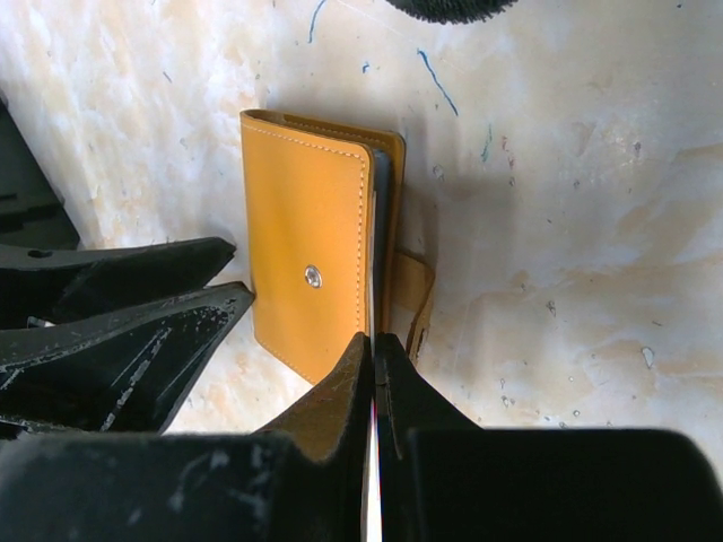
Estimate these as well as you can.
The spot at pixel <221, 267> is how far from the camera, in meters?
Roughly 0.247m
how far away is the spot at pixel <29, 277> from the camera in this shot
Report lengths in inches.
Roughly 8.3in
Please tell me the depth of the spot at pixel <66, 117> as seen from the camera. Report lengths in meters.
Roughly 0.327m
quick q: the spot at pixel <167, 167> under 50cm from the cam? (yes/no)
Yes
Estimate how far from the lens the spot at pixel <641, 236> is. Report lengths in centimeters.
Roughly 12.7cm
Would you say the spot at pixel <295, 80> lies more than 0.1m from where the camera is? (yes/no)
Yes
